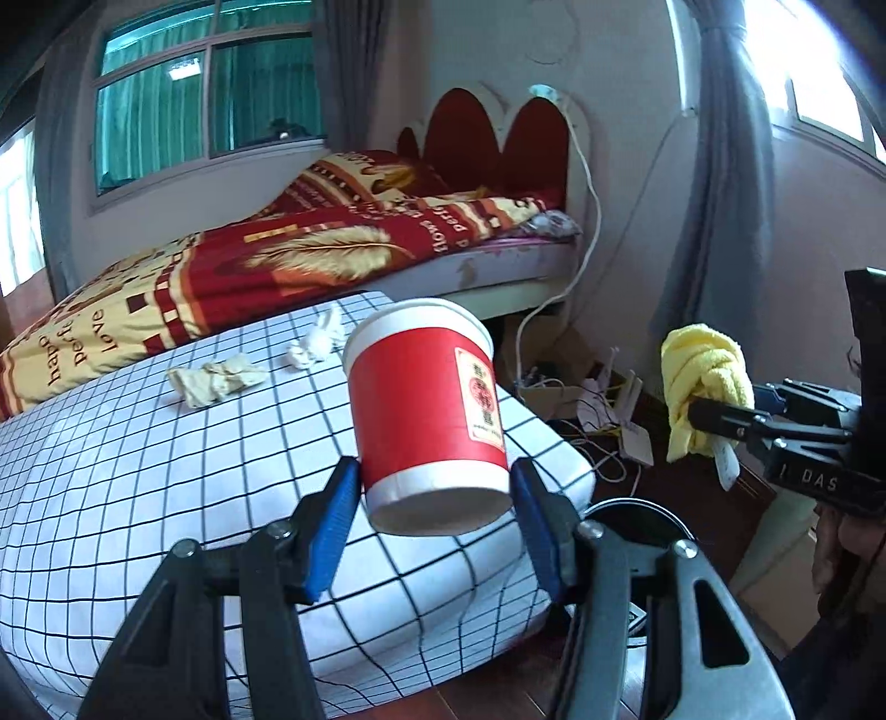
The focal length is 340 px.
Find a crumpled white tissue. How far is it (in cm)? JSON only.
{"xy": [318, 345], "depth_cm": 39.7}
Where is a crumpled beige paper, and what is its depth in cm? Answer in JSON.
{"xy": [216, 380], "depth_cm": 33.5}
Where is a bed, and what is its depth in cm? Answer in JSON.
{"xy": [276, 266], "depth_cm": 57.2}
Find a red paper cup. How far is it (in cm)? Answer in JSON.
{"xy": [426, 410], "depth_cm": 10.7}
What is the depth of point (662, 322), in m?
0.659
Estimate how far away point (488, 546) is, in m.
0.208
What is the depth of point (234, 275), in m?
0.540
